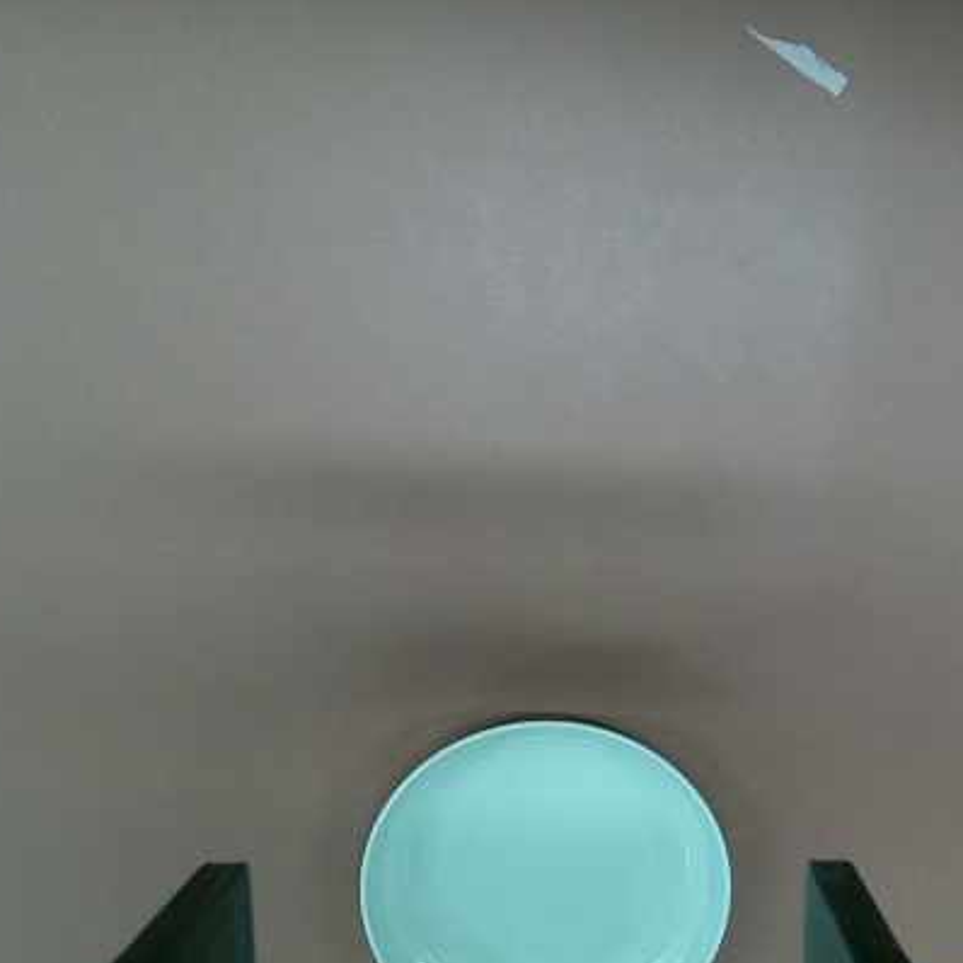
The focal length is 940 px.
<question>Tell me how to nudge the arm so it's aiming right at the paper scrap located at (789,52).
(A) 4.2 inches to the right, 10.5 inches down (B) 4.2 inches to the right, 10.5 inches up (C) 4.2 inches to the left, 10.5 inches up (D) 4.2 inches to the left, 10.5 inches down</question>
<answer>B</answer>
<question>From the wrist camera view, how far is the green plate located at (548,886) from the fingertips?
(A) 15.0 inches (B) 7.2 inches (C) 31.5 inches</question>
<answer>A</answer>
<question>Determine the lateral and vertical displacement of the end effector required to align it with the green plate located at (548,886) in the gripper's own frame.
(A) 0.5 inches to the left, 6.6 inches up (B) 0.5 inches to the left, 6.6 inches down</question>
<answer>B</answer>
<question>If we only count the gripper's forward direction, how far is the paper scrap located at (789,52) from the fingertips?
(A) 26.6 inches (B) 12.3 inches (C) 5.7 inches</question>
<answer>B</answer>
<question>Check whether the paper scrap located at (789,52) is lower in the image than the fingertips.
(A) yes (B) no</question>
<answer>B</answer>
